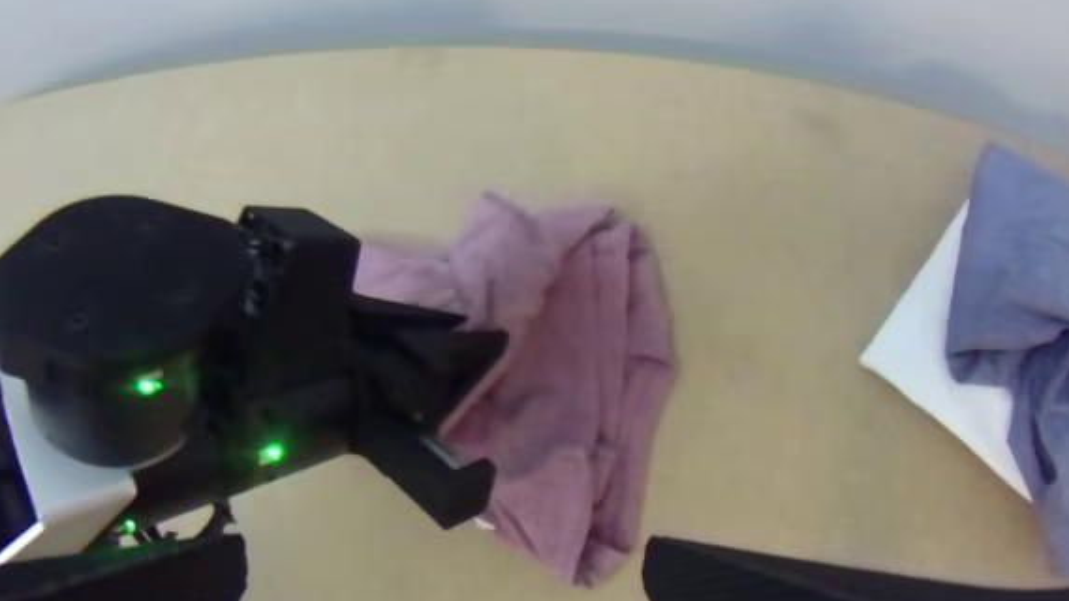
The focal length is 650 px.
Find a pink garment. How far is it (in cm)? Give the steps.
Location: (545, 273)
Edge pixels: (472, 212), (639, 510)
Size in the image = √((639 - 472)² + (510 - 212)²) = 342 px
True size ≈ 21.2 cm
Depth = focal length × true size / size in the image = 650 × 21.2 / 342 = 40.3 cm
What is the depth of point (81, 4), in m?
0.449
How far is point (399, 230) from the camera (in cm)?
43.1
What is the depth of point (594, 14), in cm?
43.7
